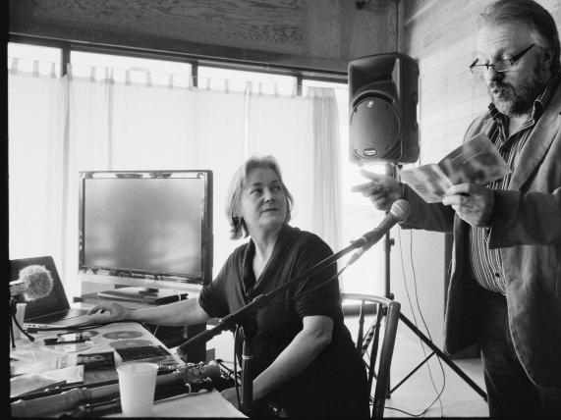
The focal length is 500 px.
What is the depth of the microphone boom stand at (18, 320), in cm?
138.5
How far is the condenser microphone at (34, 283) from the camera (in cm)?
144.0
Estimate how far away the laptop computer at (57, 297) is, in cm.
178.1
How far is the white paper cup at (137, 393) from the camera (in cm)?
91.2
